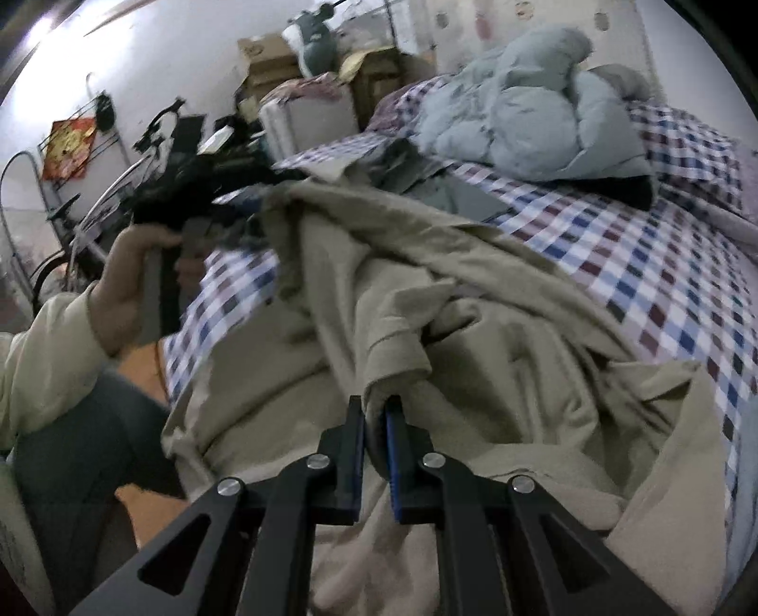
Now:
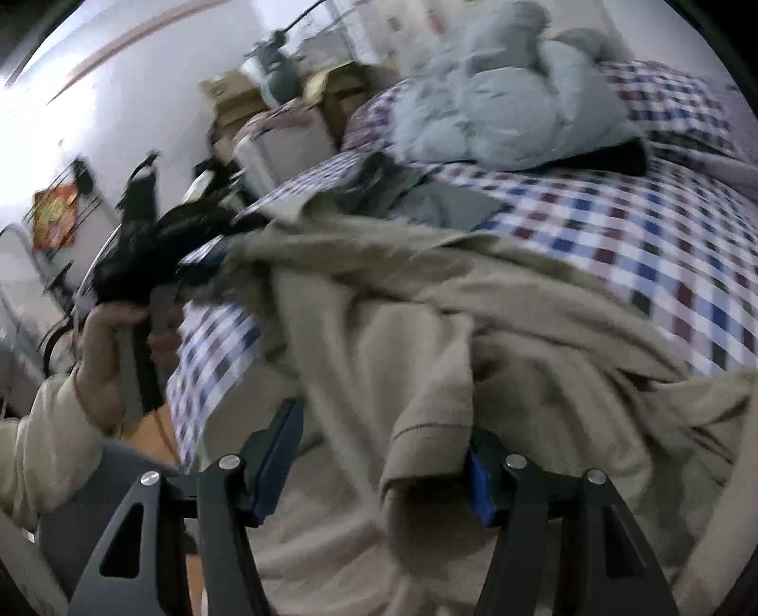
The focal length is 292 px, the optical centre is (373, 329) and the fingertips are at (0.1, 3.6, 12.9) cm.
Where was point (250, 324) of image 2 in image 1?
[265, 268]
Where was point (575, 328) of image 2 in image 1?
[551, 306]
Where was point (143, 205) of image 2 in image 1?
[190, 141]
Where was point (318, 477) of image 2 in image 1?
[318, 401]
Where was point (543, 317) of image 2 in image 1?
[525, 293]
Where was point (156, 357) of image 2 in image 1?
[182, 281]
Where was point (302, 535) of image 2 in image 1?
[290, 452]
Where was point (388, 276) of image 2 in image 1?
[399, 241]
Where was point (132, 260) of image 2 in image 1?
[179, 187]
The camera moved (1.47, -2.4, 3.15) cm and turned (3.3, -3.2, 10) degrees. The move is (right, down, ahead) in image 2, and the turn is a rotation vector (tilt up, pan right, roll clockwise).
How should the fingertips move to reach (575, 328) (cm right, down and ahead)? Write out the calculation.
In image 1: (551, 306)
Lens distortion: too large to triangulate
Depth by eye ≈ 12.7 cm
Right of the camera ≈ 10.7 cm
Down from the camera ≈ 0.0 cm
Offset = (right, down, depth) - fingertips = (10.7, 0.0, 12.7) - (0.1, 3.6, 12.9) = (10.6, -3.6, -0.2) cm
Is that point where the fingertips would close? no
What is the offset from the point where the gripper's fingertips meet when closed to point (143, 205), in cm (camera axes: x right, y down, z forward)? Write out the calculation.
In image 1: (190, 141)
Lens distortion: too large to triangulate
Depth by eye ≈ 17.9 cm
Right of the camera ≈ -20.1 cm
Down from the camera ≈ -10.8 cm
Offset = (right, down, depth) - fingertips = (-20.1, -10.8, 17.9) - (0.1, 3.6, 12.9) = (-20.2, -14.4, 5.0) cm
Is that point where the fingertips would close? no
